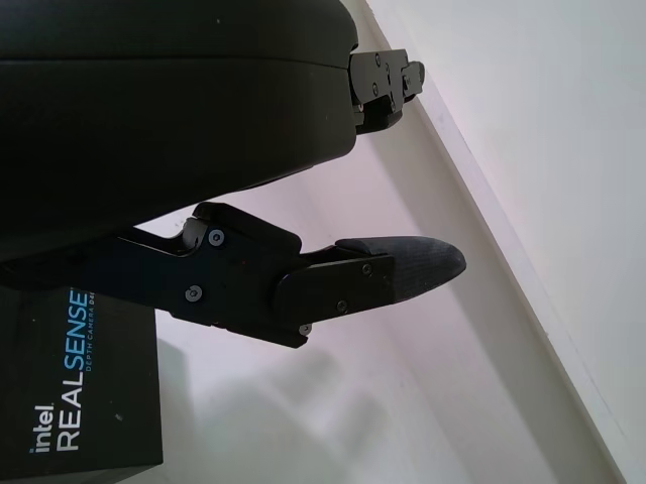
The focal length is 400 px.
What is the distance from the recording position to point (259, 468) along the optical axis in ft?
0.80

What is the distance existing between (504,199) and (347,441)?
360 millimetres

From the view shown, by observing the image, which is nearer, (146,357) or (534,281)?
(146,357)

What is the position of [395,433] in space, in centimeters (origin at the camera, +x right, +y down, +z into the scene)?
(8.0, 21.6, 43.6)

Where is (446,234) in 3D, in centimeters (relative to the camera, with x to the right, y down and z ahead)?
(17.4, -0.6, 55.7)

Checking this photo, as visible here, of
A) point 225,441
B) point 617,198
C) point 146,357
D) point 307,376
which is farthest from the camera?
point 617,198

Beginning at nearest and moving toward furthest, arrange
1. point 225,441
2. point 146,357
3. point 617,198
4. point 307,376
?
point 146,357 < point 225,441 < point 307,376 < point 617,198

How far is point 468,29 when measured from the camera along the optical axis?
50.8 cm

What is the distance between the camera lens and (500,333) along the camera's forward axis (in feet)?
1.80

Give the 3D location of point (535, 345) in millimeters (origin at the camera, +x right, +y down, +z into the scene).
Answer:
(289, 146, 535)

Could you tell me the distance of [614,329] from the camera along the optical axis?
1.604 ft

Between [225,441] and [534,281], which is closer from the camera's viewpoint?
[225,441]

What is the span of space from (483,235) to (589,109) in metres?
0.19

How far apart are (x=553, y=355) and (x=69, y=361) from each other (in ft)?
1.78

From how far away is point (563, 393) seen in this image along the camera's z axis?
0.53 metres

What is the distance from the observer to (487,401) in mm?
564

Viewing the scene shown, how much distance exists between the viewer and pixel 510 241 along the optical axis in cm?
49.6

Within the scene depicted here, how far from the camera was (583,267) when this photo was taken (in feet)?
1.61

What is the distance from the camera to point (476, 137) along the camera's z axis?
20.52 inches

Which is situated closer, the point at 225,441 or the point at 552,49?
the point at 225,441

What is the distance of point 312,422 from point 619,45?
1.726 feet

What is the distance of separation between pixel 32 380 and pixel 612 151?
573 millimetres
